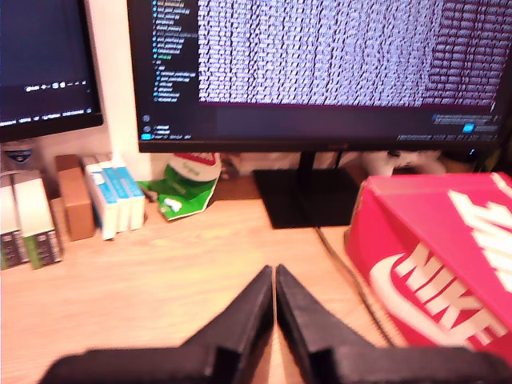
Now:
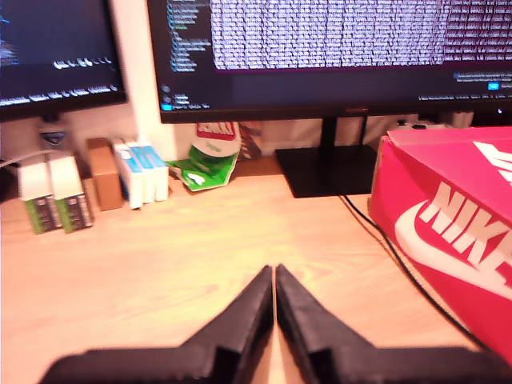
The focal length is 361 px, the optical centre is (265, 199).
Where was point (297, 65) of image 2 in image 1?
[280, 100]
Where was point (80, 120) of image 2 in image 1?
[49, 137]
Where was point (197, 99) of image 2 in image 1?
[178, 130]
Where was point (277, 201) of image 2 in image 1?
[255, 232]
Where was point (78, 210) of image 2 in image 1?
[47, 246]
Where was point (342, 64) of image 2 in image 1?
[325, 101]
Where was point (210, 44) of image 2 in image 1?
[195, 75]
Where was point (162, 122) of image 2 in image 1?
[141, 151]
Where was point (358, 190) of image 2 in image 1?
[333, 222]
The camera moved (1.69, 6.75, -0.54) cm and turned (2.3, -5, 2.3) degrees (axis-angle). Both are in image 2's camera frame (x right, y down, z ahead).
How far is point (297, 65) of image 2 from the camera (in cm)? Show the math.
In image 1: (280, 100)
Lens distortion: small
Without the rotation = (280, 100) rotated by (-2.3, 5, -2.3) degrees = (308, 114)
Disparity in y = 114 - 65 = 49 px
Pixels from centre = 114 - 199 = -85 px
Depth = (focal length * move down - pixels from centre * move ahead) / disparity = (361 * 6.75 - (-85) * (-0.54)) / 49 = (2436.75 - 45.9) / 49 = 2390.85 / 49 = 48.8 cm
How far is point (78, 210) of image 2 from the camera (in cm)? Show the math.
In image 1: (47, 246)
Lens distortion: small
Without the rotation = (47, 246) rotated by (-2.3, 5, -2.3) degrees = (89, 266)
Disparity in y = 266 - 210 = 56 px
Pixels from centre = 266 - 199 = 67 px
Depth = (focal length * move down - pixels from centre * move ahead) / disparity = (361 * 6.75 - 67 * (-0.54)) / 56 = (2436.75 - (-36.18)) / 56 = 2472.93 / 56 = 44.2 cm
